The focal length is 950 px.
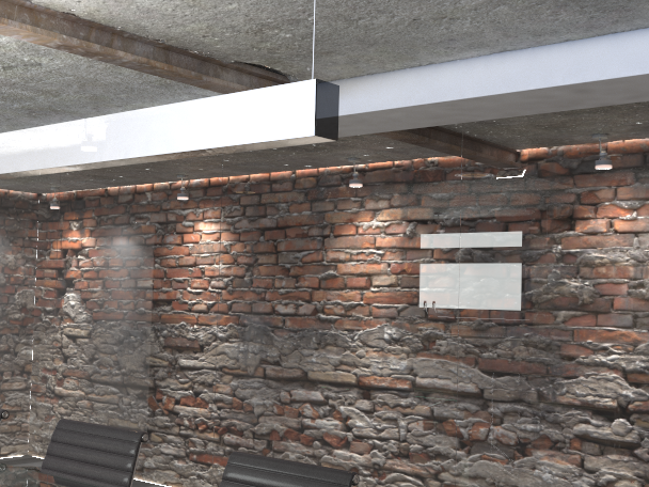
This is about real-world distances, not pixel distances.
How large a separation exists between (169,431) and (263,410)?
2.39ft

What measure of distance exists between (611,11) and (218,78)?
1302mm

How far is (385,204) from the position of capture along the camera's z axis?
14.8 ft

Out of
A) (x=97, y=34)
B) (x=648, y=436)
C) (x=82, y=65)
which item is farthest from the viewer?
(x=648, y=436)

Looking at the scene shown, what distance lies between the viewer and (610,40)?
2963 millimetres

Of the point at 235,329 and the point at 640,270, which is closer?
the point at 640,270

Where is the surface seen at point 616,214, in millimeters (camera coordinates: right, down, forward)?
(1146, -115, 3839)

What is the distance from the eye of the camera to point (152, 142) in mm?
2134

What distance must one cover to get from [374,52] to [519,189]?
119cm

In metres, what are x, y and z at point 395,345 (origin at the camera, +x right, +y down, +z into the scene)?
(0.33, 0.47, 4.42)

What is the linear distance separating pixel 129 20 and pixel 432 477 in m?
2.46

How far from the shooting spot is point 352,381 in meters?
4.56

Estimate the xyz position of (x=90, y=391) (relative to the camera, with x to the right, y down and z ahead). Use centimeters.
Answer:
(-145, 92, 576)

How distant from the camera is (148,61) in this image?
3041mm

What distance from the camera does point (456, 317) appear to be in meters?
4.24

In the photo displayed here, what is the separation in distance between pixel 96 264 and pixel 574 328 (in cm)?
309

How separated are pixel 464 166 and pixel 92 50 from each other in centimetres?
195

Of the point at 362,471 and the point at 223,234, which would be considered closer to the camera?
the point at 362,471

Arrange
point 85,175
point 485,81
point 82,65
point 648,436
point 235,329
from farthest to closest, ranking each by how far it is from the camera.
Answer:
1. point 85,175
2. point 235,329
3. point 648,436
4. point 82,65
5. point 485,81

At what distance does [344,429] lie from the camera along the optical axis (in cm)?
457

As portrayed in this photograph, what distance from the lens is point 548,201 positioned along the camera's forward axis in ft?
13.2

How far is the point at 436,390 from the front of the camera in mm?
4277

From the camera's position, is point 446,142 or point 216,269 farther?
point 216,269
